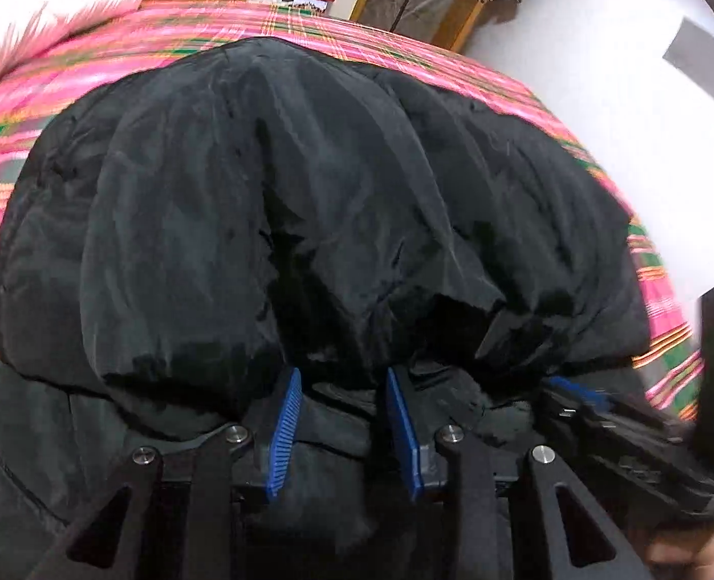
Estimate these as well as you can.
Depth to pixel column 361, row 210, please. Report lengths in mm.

110 mm

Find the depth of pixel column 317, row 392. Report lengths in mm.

112 mm

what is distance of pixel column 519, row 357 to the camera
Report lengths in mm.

121 mm

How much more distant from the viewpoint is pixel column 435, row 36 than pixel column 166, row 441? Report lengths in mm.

2074 mm

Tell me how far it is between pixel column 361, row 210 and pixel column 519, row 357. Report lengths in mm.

91 mm

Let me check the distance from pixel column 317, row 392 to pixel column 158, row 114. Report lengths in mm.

126 mm

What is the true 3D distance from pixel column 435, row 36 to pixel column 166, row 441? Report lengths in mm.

3314 mm

